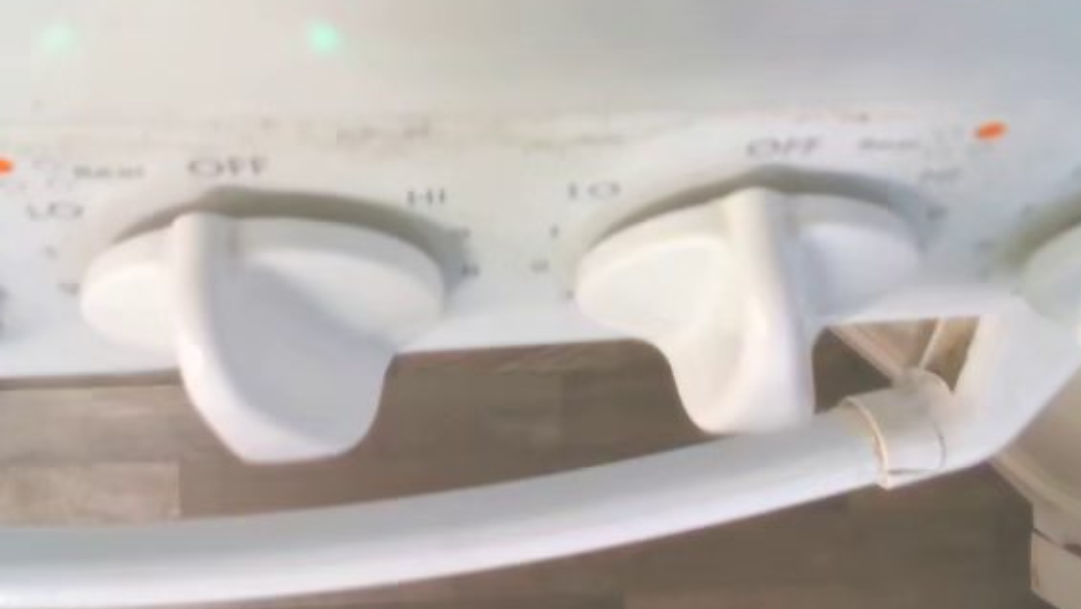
The oven knob at column 284, row 316 width?
Answer: approx. 2.6 centimeters
What depth does the camera see the oven knob at column 284, row 316 at?
Answer: approx. 15.1 centimeters
